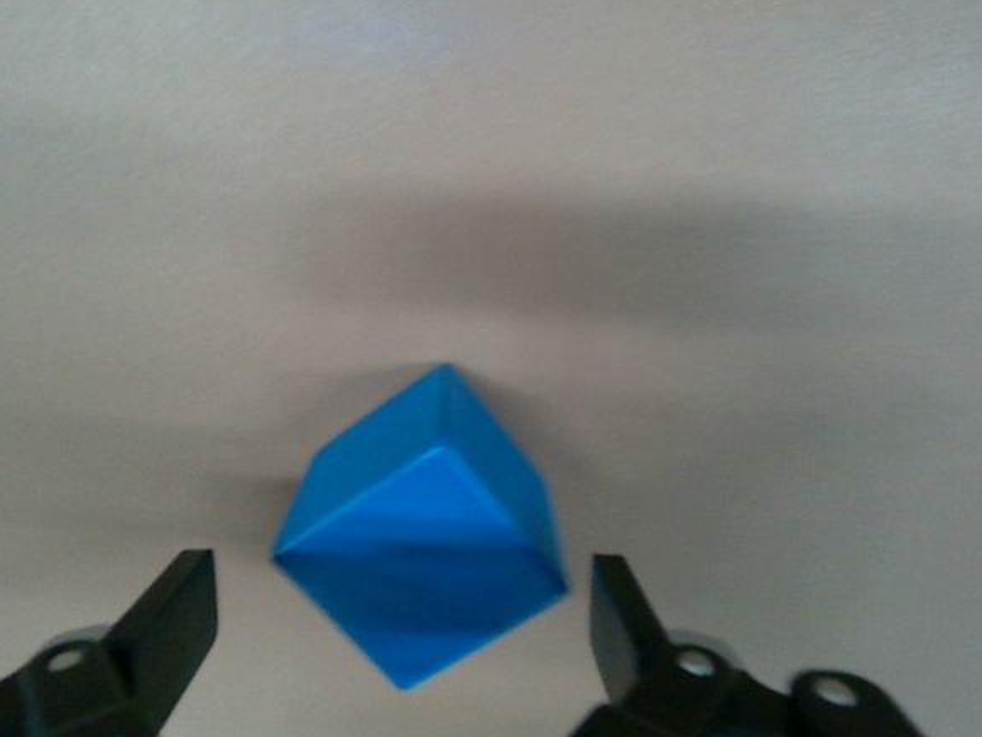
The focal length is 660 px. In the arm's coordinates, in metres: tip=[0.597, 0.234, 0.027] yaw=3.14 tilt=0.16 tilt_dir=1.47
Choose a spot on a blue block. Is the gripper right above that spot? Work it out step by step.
Blue block: at (418, 535)
Going straight down, the gripper lands at: (410, 572)
Offset right in the image ≈ 0.004 m
Offset up in the image ≈ 0.022 m
Image right, in the arm's axes = (cos(yaw), sin(yaw)) = (cos(3.14), sin(3.14)) = (-1.000, 0.002)
Image up, in the arm's axes = (-sin(yaw), cos(yaw)) = (-0.002, -1.000)
Move = offset right · image right + offset up · image up = 0.004 · (-1.000, 0.002) + 0.022 · (-0.002, -1.000) = (-0.004, -0.022) m
New position = tip + move = (0.597, 0.234) + (-0.004, -0.022) = (0.593, 0.212) m
Distance to move = √((-0.004)² + (-0.022)²) = 0.022 m
Lined up (within 0.02 m)? 0.022 ≥ 0.02, so no
